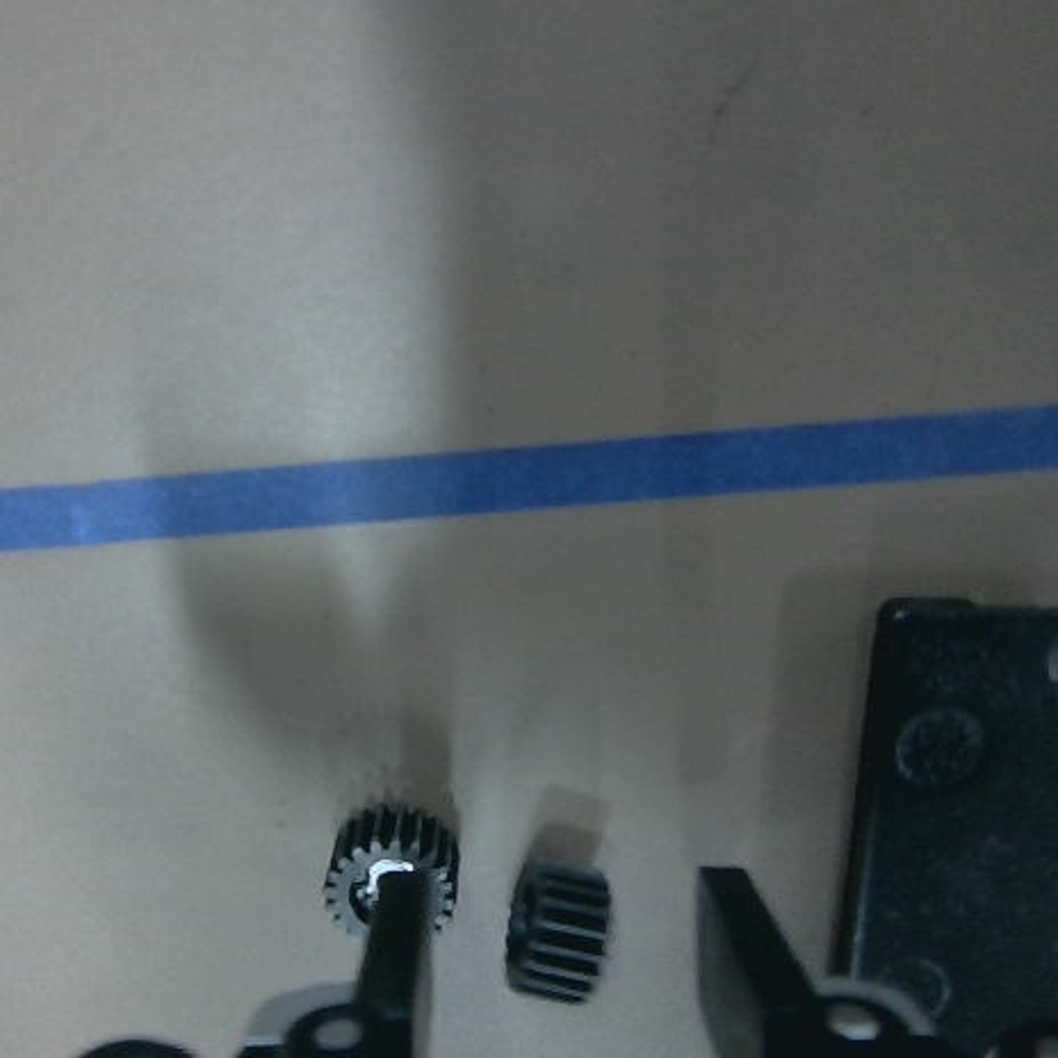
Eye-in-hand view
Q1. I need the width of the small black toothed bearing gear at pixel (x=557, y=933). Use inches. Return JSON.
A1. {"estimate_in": 0.6}

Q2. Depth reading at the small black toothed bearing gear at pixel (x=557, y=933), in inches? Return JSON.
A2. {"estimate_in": 6.6}

